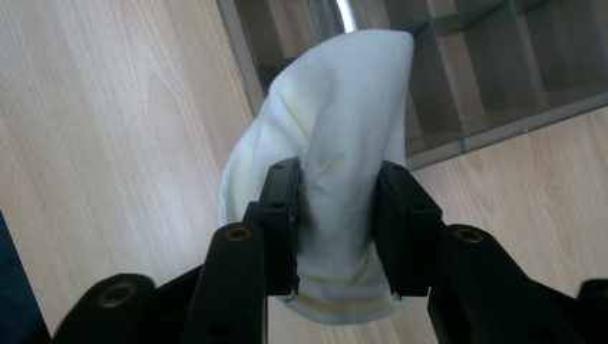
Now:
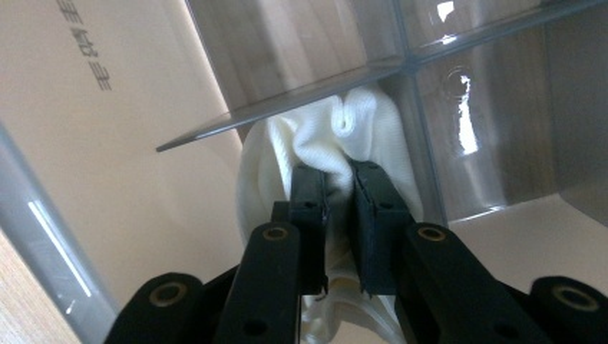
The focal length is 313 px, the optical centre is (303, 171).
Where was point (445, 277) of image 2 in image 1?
on the gripper
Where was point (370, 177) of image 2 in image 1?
on the gripper
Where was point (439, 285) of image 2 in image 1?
on the gripper
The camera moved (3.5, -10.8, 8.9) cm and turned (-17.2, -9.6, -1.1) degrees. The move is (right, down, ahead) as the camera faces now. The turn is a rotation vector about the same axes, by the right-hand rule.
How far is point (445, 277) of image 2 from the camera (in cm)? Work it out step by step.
Match in image 1: it moves with the camera, so can't triangulate
Depth ≈ 5.8 cm
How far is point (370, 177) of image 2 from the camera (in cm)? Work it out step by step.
Match in image 1: it moves with the camera, so can't triangulate
Depth ≈ 9.0 cm
